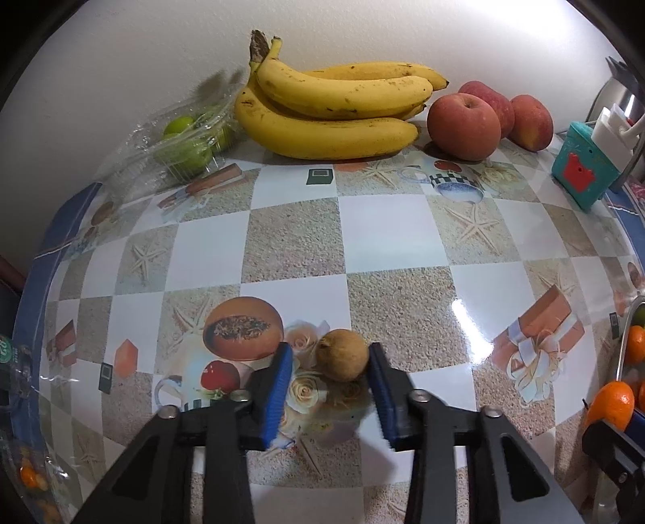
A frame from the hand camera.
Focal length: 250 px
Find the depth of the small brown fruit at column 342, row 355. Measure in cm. approx. 10.8 cm
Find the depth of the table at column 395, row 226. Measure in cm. approx. 16.0 cm
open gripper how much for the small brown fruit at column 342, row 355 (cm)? approx. 2.5 cm
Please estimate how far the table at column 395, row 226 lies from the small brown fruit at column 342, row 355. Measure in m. approx. 0.096 m
